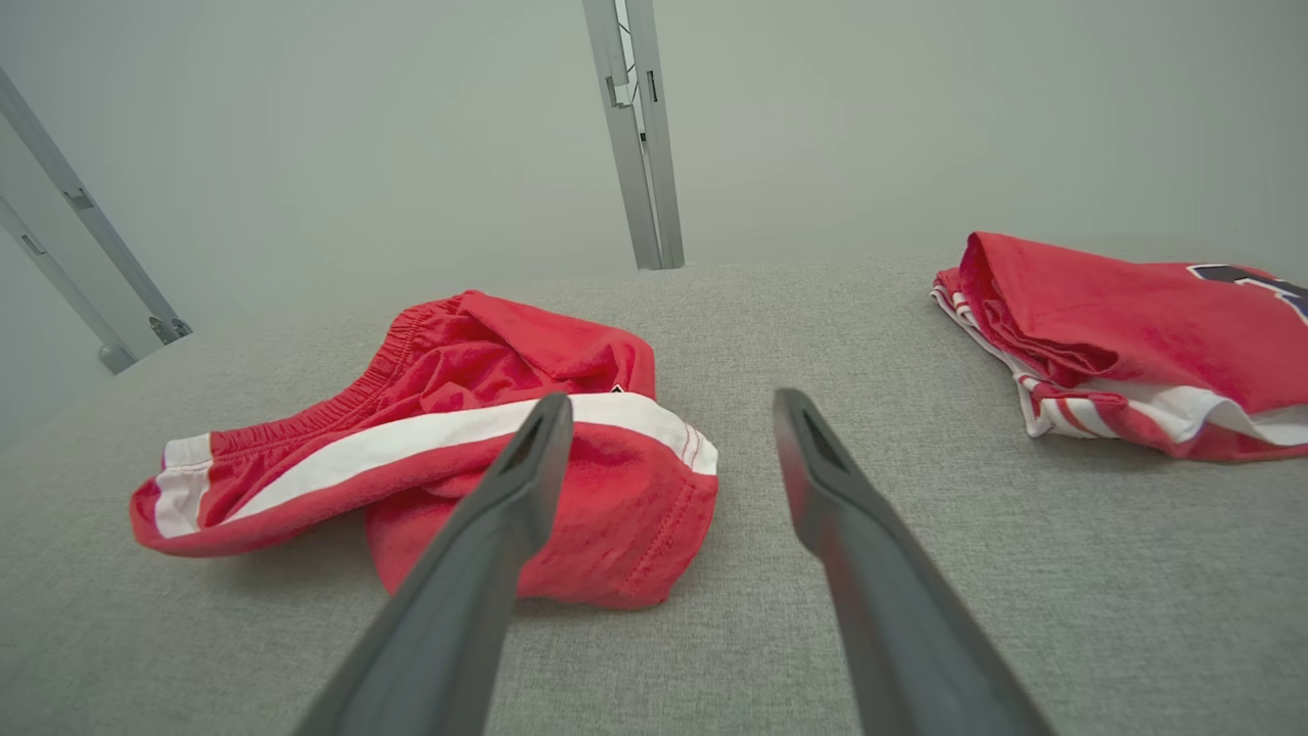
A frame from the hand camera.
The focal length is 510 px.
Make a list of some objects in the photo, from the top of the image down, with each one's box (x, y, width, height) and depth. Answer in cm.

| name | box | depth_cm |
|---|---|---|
| folded red jersey | [932, 233, 376, 227] | 21.9 |
| folded red jersey | [130, 291, 587, 317] | 30.2 |

